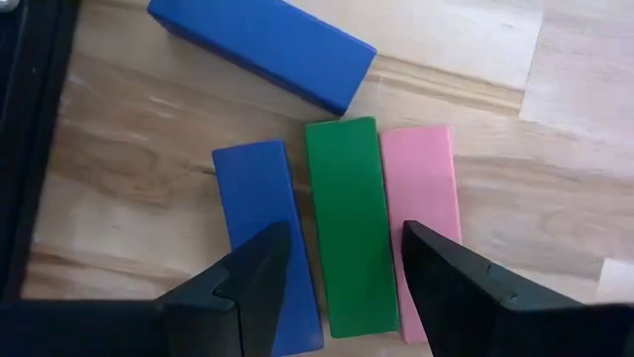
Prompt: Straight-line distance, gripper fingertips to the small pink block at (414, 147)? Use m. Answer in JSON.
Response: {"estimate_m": 0.038}

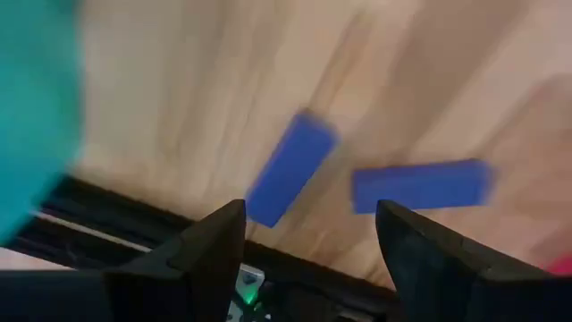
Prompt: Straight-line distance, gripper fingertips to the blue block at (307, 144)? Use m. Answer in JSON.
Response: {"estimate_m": 0.062}

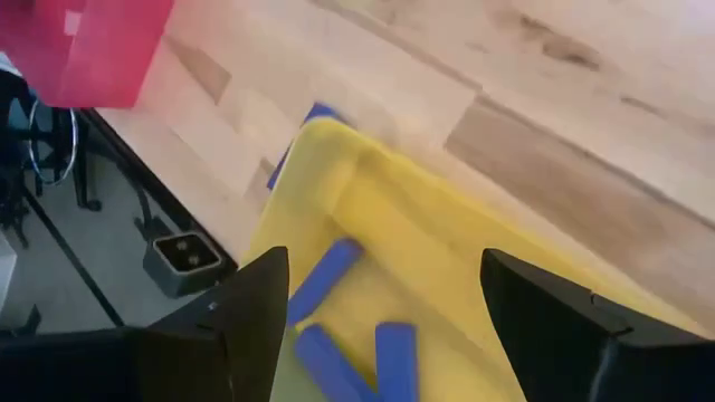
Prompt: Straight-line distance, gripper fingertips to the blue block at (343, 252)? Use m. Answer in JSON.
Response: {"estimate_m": 0.145}

